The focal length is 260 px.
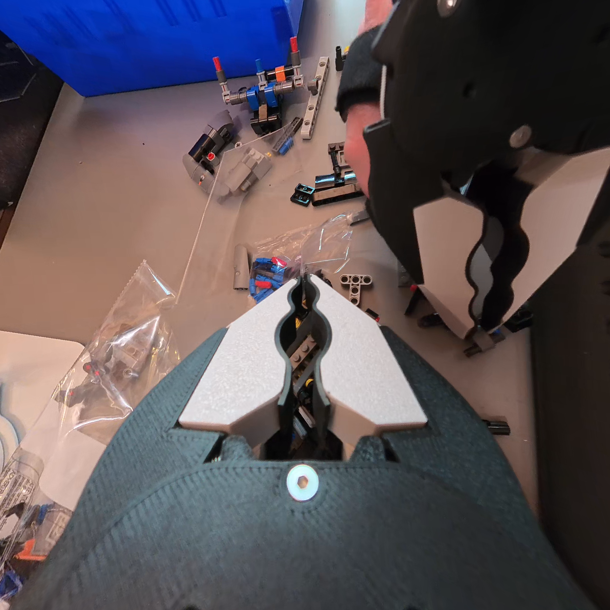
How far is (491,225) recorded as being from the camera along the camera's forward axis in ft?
0.449

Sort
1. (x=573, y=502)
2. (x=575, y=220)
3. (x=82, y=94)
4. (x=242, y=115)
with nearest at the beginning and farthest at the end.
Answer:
(x=575, y=220), (x=573, y=502), (x=242, y=115), (x=82, y=94)

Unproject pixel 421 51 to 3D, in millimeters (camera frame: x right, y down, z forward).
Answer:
(31, -68, 69)

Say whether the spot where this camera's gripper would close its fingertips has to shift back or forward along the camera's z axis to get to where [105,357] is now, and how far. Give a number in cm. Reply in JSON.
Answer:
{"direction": "forward", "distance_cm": 3.3}

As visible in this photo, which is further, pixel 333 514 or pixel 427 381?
pixel 427 381

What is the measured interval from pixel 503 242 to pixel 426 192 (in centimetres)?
5.9

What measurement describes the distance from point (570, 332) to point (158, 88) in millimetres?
433

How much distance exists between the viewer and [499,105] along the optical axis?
0.246 feet

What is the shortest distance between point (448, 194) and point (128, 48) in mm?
342

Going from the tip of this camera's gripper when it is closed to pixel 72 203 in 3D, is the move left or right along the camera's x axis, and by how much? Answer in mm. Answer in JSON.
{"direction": "left", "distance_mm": 253}

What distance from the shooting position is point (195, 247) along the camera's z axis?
0.228 meters

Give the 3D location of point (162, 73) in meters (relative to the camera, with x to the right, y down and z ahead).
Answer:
(-0.151, -0.246, 0.271)

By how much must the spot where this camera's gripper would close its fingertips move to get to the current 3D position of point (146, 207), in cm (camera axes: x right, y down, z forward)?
(-15.7, -8.2, 10.3)

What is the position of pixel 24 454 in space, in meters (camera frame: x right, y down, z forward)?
(-0.192, 0.103, 0.176)

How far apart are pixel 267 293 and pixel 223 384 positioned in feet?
0.412

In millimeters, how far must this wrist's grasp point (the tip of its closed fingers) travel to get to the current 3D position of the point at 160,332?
134

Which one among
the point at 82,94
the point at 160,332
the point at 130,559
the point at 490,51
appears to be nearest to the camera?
the point at 130,559

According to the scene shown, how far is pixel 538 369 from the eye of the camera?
0.148 meters

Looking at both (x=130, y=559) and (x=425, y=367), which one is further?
(x=425, y=367)

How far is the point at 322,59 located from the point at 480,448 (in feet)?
1.032

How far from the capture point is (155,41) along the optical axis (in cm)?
23.9

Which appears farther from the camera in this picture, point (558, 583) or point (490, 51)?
point (490, 51)

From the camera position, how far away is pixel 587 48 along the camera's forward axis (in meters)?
0.066

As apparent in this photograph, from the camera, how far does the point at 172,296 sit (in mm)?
195

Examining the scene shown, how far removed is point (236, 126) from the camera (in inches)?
9.97

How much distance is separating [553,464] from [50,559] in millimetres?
201

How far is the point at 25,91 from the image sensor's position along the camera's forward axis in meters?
0.302
